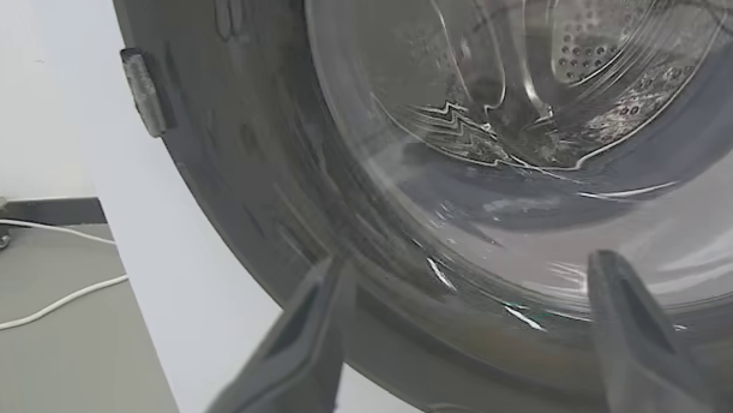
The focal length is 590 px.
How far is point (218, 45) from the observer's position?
34.5 cm

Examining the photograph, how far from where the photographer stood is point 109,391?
2.615 ft

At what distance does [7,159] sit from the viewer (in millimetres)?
1106

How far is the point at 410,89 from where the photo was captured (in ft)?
1.34

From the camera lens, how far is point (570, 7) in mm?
384

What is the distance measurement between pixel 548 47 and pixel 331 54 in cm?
14.9

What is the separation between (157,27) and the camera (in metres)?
0.33

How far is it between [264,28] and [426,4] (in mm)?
103

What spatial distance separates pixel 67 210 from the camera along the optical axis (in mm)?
1154

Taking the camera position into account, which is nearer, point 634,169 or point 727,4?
point 727,4

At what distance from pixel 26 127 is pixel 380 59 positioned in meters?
0.87

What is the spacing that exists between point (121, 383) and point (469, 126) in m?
0.60

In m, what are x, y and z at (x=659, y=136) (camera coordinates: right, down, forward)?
(0.220, -0.055, 0.418)

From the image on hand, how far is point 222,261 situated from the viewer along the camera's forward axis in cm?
44.8

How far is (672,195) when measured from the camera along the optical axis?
0.41 meters

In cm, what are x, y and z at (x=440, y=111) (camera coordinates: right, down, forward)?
(5.2, -6.8, 42.2)

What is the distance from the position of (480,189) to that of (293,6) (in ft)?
0.59

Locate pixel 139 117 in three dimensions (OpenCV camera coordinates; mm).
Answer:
(-124, -49, 361)

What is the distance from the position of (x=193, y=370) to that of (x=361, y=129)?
25.0 cm
